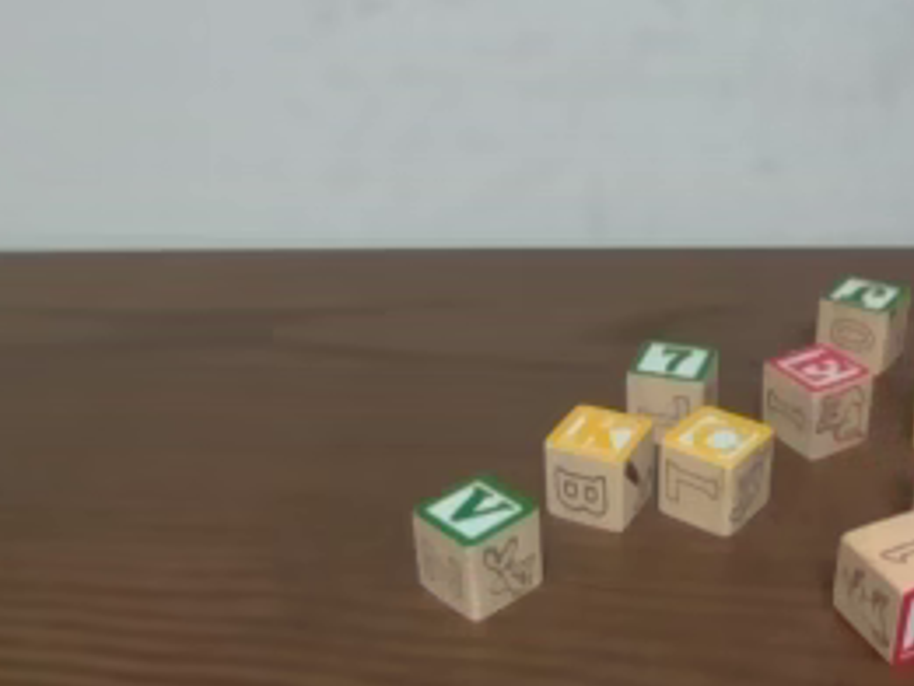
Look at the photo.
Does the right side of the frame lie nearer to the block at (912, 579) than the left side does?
Yes

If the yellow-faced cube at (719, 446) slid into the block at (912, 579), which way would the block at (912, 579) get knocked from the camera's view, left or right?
Right

